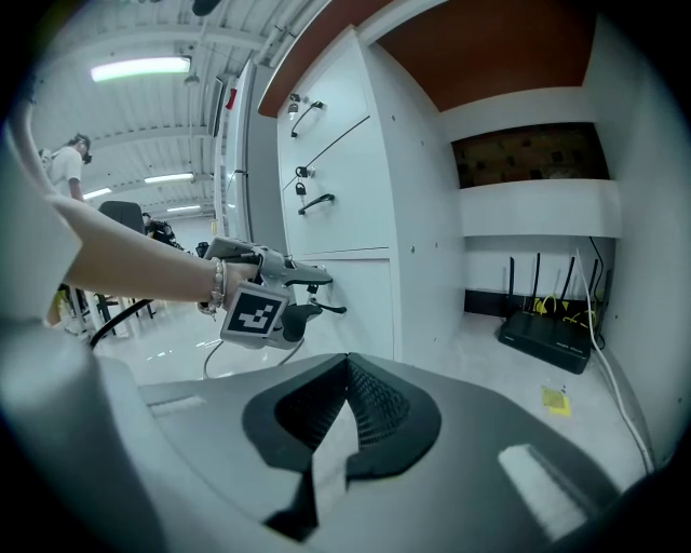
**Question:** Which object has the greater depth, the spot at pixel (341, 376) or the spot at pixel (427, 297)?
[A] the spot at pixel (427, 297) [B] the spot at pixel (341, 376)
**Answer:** A

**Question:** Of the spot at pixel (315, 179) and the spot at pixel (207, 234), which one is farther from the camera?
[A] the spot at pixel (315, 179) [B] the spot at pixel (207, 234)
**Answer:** B

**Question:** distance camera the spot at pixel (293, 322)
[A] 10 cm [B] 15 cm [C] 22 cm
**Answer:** C

